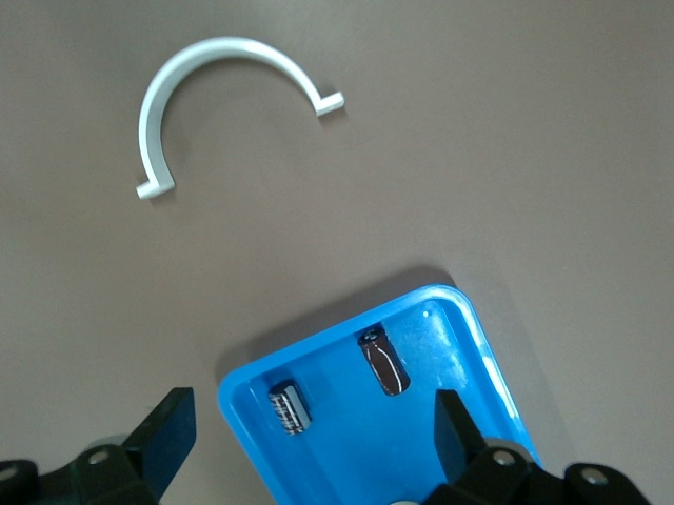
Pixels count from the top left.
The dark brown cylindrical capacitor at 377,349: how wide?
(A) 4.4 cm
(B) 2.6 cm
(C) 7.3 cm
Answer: B
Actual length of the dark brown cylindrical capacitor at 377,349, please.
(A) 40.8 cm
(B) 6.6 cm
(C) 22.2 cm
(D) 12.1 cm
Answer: B
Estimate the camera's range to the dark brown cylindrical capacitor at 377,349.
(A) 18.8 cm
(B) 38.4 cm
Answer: B
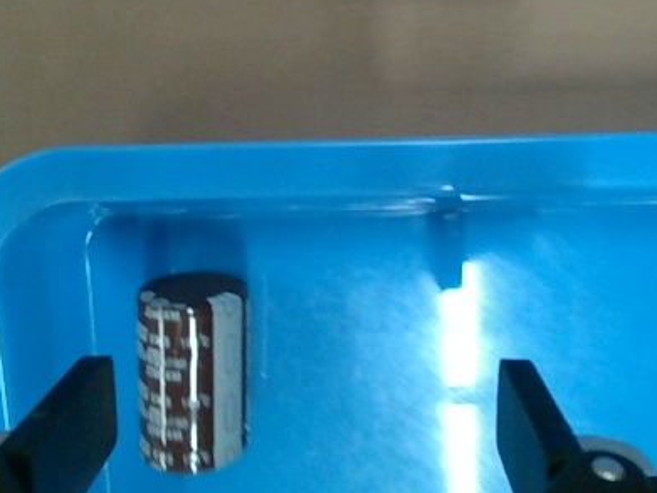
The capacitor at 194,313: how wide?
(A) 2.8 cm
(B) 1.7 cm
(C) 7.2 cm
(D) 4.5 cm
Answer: A
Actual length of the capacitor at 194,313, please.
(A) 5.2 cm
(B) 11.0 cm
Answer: A
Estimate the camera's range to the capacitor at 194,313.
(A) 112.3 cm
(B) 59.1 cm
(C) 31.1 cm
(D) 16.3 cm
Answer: D
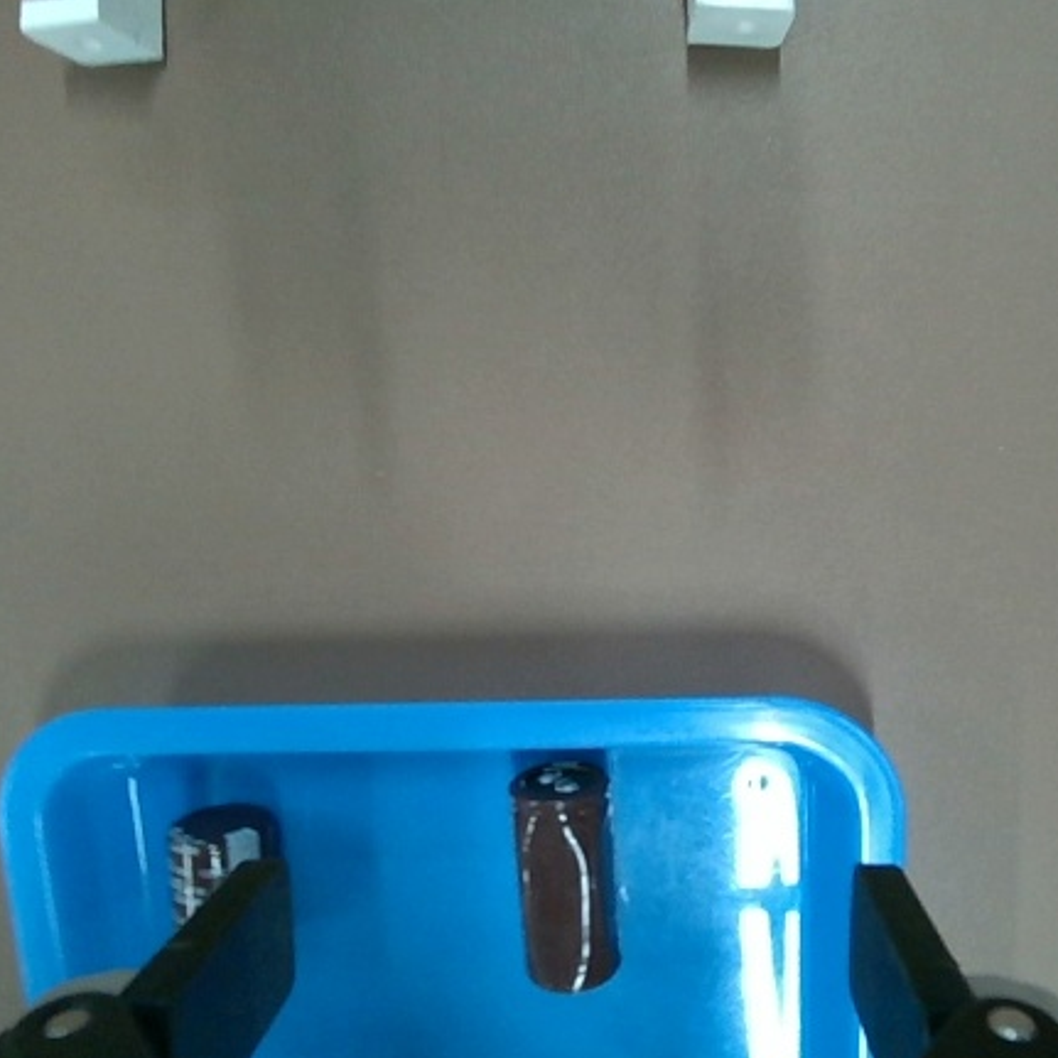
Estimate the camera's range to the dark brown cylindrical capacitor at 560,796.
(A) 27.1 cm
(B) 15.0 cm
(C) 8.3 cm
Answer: A
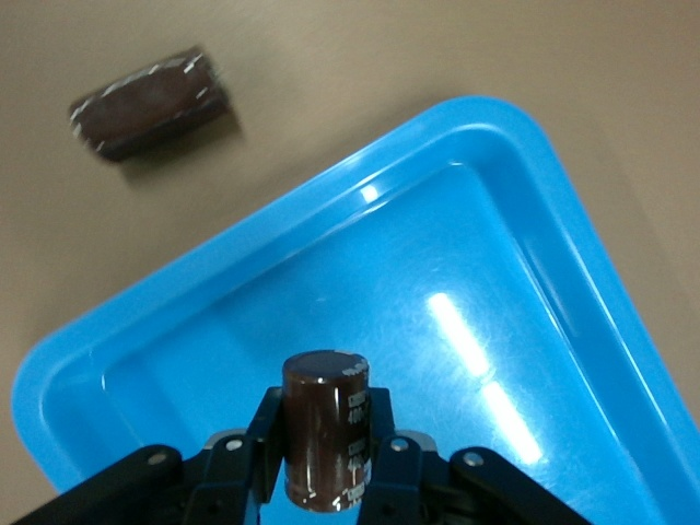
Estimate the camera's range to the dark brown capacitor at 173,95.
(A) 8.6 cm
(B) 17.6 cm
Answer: B
